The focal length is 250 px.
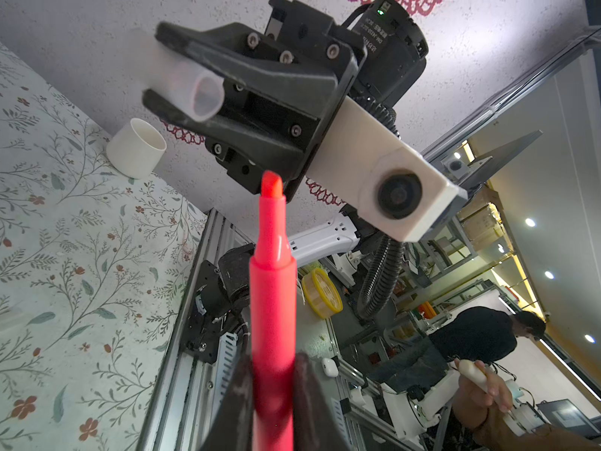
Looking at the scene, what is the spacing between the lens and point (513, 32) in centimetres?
62.2

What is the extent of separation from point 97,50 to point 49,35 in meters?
0.092

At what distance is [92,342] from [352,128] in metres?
0.375

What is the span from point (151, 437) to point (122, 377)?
0.076 metres

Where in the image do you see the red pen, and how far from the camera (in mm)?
[273,297], 79 mm

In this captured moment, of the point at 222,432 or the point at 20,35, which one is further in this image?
the point at 20,35

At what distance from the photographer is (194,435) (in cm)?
33.6

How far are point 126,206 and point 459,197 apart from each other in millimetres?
526

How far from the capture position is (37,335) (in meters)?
0.251

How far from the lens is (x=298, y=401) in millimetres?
72

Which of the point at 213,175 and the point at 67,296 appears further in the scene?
the point at 213,175

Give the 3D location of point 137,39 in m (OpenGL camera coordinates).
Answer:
(-0.058, 0.062, -0.083)

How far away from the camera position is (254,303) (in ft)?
0.264

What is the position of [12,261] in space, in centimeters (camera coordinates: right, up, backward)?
(-34.2, -3.9, -26.5)

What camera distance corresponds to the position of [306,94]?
0.121 meters

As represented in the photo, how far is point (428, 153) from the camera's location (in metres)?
0.729

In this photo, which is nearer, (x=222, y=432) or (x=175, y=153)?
(x=222, y=432)

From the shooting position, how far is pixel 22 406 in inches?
8.49
